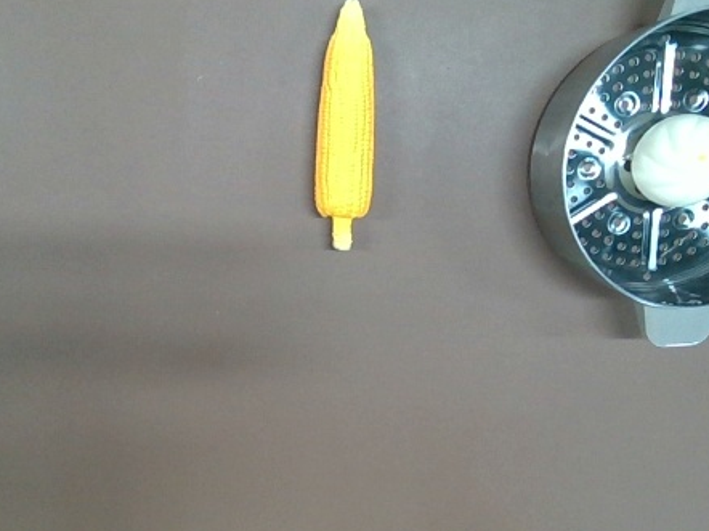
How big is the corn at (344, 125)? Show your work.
True span ≈ 20.4 cm
Edge pixels: (344, 5), (344, 249)
Apparent span = 249 - 5 = 244 px
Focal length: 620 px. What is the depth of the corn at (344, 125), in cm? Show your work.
Distance from the camera = focal length × true span / apparent span = 620 × 20.4 / 244 = 51.8 cm
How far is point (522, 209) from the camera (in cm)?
57.7
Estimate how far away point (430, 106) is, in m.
0.555
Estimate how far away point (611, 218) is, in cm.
57.5
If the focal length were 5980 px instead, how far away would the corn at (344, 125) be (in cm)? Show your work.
Distance from the camera = focal length × true span / apparent span = 5980 × 20.4 / 244 = 500.0 cm
